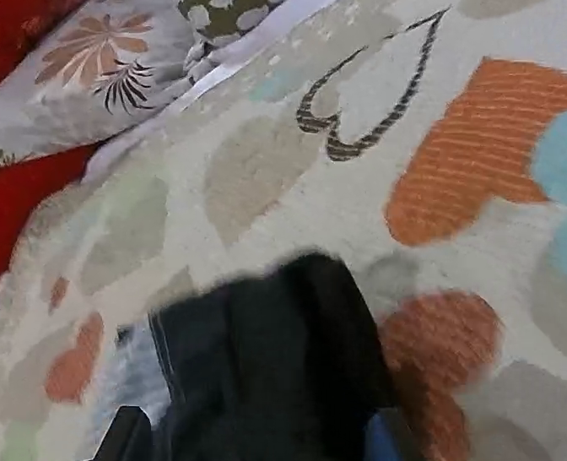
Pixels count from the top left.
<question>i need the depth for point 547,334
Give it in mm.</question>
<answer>158</answer>
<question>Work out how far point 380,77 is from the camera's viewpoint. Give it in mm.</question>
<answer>318</answer>
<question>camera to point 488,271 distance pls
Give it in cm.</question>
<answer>19.0</answer>
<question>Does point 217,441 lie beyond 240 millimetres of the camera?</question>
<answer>no</answer>
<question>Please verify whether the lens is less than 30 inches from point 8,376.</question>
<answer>yes</answer>
